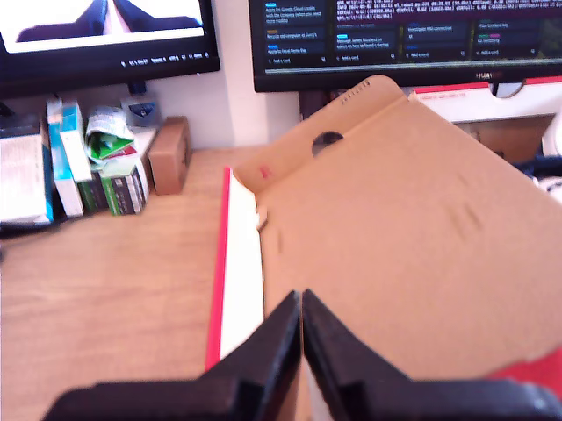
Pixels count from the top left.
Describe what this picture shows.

A dark gripper reaches over a wooden desk with an open cardboard box on it, with small items and two monitors behind.

Depth estimate for the tilted brown cardboard panel seen at column 422, row 228, please. [millimetres]

About 259 millimetres.

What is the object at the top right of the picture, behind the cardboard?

A monitor

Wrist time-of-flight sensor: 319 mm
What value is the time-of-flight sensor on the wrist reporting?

319 mm

